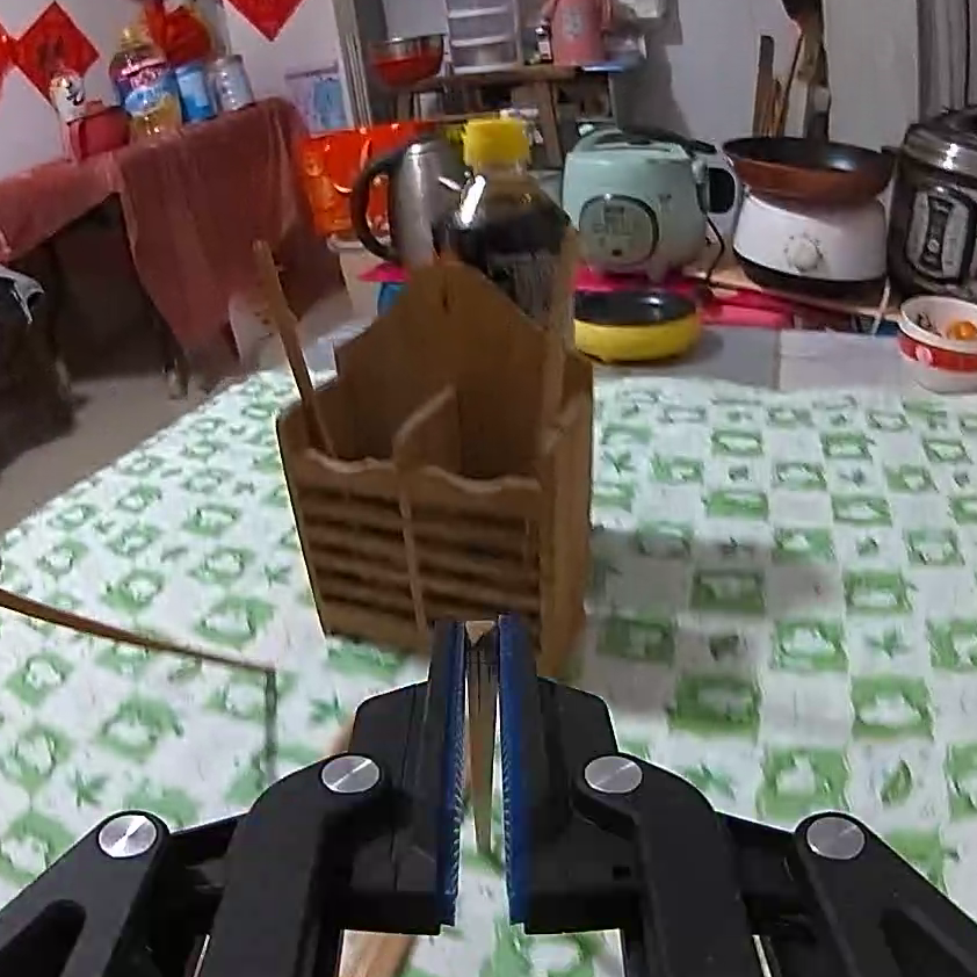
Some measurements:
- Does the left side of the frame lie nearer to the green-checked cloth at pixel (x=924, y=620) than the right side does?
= no
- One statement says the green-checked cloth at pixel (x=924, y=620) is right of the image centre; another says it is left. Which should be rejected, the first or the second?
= the second
